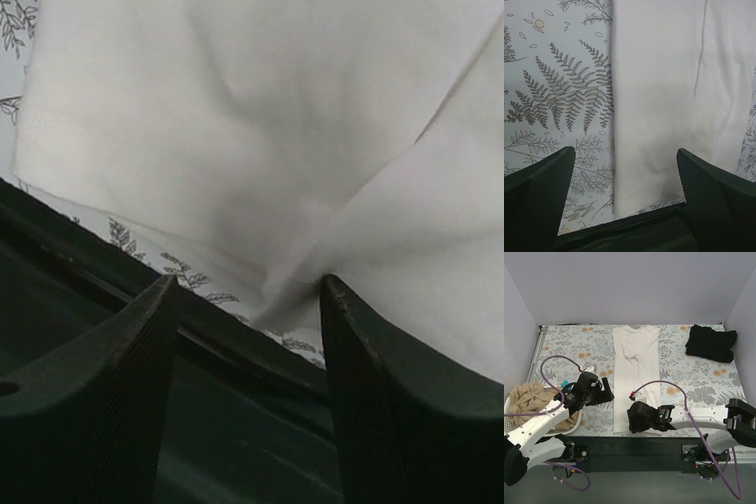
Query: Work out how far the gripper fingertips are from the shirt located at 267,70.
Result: 6.2 centimeters
